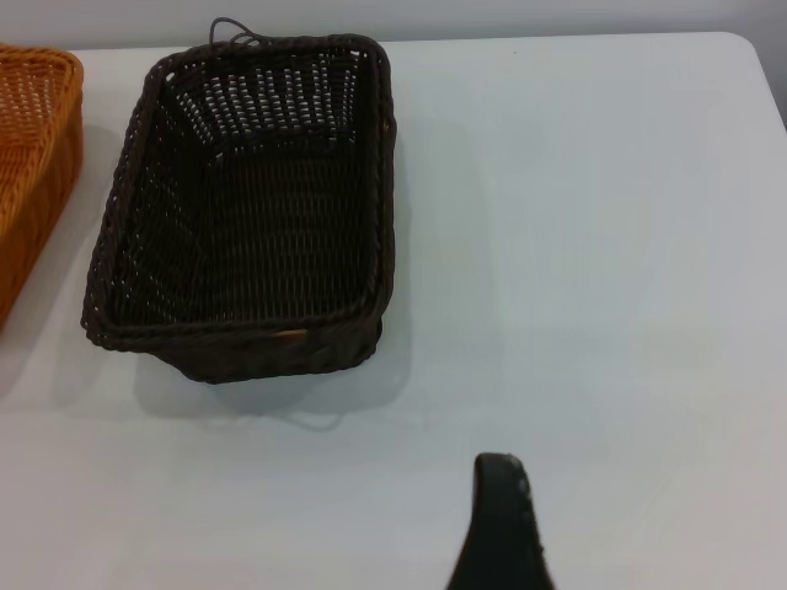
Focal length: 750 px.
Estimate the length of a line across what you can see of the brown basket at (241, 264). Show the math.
Actual size ≈ 19.3 cm
Edges: (108, 200), (392, 213)
Size in pixels = sqrt((392 - 108)^2 + (213 - 200)^2) = 284 px
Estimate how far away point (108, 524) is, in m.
0.48
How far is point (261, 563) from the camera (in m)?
0.47
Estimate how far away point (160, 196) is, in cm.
55.4
